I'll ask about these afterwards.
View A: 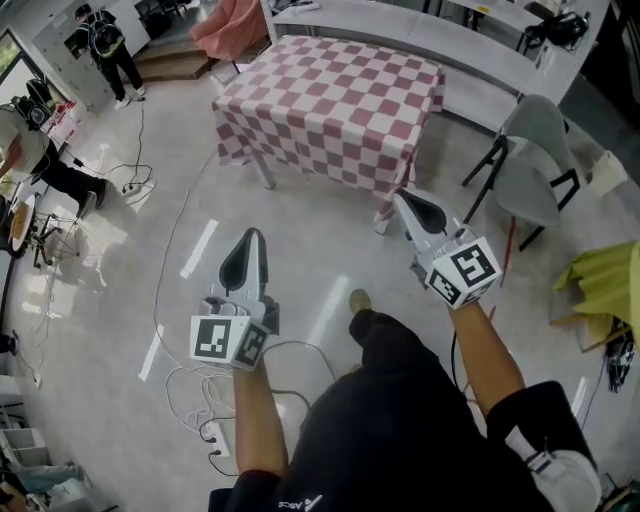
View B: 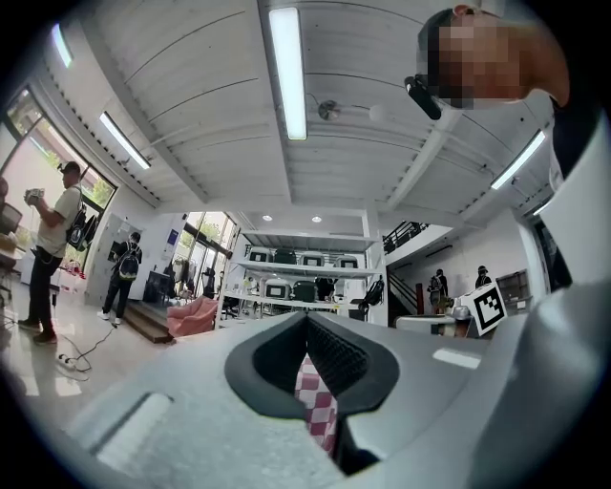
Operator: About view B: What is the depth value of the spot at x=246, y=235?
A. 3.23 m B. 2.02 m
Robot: B.
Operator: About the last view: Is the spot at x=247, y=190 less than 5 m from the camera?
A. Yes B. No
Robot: A.
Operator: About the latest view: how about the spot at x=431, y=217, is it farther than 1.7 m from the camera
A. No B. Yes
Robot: B.
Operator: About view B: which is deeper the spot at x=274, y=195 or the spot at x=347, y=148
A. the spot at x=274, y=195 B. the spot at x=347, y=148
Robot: A.
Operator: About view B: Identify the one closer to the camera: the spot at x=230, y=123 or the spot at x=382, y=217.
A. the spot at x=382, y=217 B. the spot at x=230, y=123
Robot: B.
